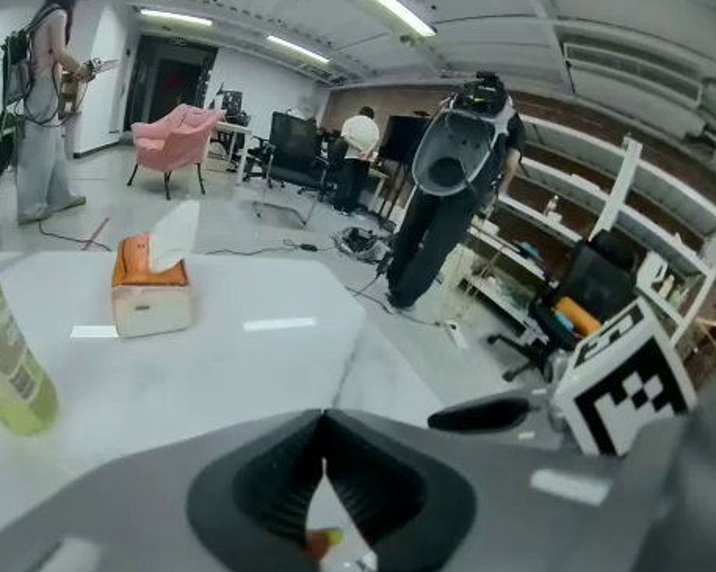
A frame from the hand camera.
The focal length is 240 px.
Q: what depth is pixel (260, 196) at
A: roughly 256 centimetres
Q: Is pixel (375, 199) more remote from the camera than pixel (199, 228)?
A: yes
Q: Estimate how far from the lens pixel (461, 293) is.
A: roughly 230 centimetres
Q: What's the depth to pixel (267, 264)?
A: roughly 45 centimetres
